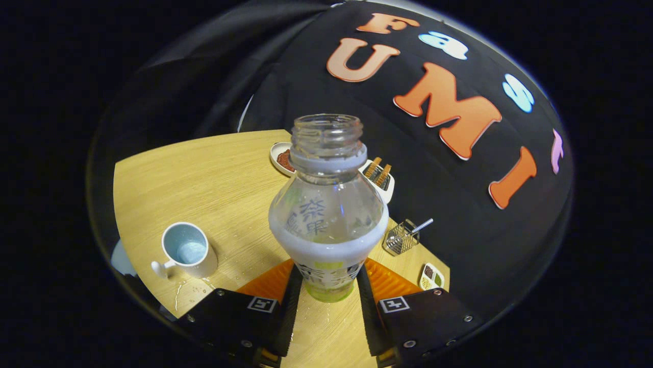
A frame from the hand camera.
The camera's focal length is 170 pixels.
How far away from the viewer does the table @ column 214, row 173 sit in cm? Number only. 38.9
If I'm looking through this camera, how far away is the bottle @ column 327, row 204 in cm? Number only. 7.3
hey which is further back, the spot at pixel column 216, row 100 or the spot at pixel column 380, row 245 spot at pixel column 216, row 100
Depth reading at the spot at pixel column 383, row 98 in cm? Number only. 51.9
